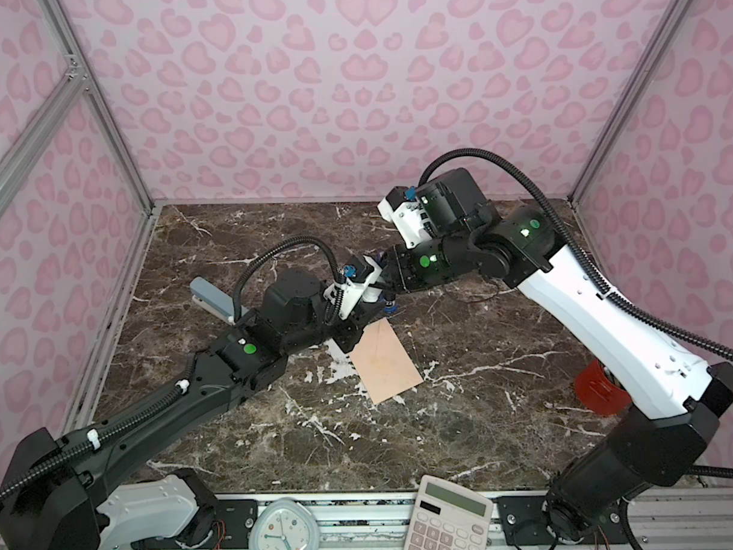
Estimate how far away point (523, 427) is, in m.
0.85
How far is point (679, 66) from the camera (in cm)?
90.4
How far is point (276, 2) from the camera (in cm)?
88.6
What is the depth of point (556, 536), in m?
0.72
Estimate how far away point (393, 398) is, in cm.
88.8
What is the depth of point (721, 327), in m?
0.82
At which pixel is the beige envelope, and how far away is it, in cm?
(386, 370), 93.1 cm
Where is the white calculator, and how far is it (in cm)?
(449, 529), 72.4 cm
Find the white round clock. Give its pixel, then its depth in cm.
(284, 533), 71.5 cm
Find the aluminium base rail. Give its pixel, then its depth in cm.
(732, 535), 73.9 cm
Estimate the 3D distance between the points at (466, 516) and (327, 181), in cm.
81.8
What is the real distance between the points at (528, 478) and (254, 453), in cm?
49.1
